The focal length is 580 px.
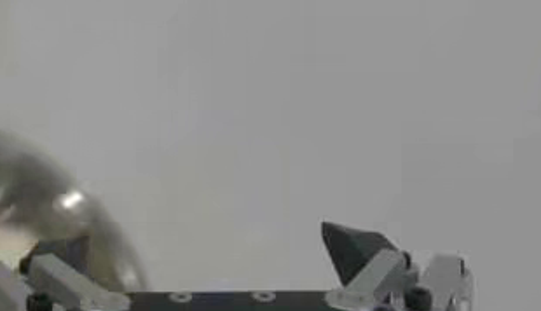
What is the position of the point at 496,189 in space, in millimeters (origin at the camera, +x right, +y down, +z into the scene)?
(161, 23, 447)

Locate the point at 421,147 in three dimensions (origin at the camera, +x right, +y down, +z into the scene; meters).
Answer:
(0.116, -0.007, 0.474)

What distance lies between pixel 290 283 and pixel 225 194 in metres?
0.103

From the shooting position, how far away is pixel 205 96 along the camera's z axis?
0.584 meters

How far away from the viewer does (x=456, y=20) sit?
46.5 centimetres

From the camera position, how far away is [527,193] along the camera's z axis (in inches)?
17.20

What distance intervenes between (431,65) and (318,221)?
159mm

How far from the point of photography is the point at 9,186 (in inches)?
15.60

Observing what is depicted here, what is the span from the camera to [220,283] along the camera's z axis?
1.846ft

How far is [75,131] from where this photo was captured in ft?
2.225

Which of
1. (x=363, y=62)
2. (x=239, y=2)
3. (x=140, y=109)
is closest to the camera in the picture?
(x=363, y=62)

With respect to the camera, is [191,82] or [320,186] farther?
[191,82]

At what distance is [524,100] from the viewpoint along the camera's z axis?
1.443 feet

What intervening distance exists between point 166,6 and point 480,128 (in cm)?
34.4

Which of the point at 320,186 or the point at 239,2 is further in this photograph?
the point at 239,2

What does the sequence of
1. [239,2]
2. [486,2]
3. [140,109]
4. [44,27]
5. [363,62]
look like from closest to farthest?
1. [486,2]
2. [363,62]
3. [239,2]
4. [140,109]
5. [44,27]

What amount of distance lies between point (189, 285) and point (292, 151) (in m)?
0.174

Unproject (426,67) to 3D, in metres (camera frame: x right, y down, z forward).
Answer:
(0.122, -0.071, 0.475)

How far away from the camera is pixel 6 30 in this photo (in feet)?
2.505

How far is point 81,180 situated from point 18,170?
0.275 m

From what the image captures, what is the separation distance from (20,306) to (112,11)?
56.6 cm

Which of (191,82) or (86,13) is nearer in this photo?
(191,82)

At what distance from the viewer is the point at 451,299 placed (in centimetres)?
17.1
